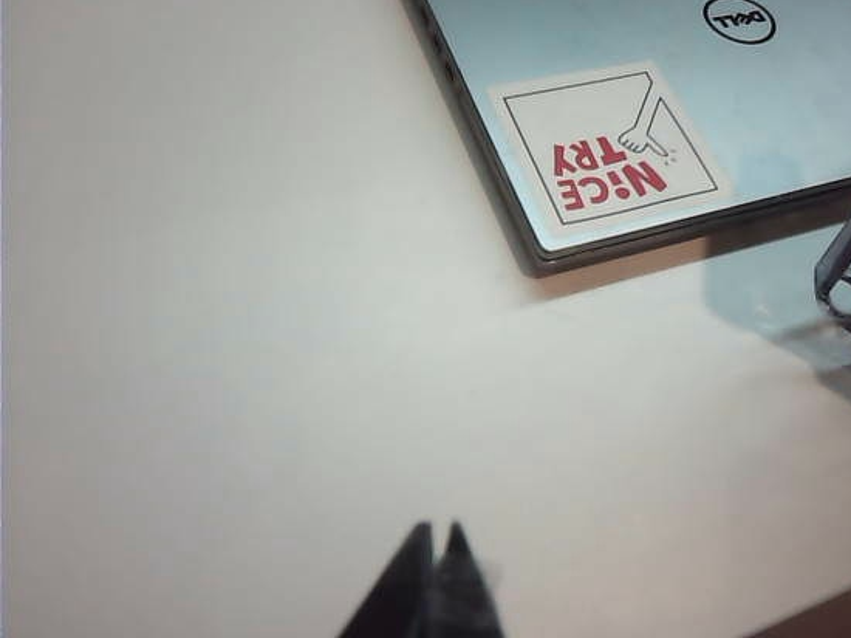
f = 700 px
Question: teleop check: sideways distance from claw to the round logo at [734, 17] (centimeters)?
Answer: right: 12.8

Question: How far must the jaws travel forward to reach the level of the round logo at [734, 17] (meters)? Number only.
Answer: 0.338

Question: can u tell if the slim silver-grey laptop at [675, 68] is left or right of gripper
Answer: right

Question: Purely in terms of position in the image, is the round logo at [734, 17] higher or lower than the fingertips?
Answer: higher

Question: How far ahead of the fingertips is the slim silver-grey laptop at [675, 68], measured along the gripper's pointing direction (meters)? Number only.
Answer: 0.296

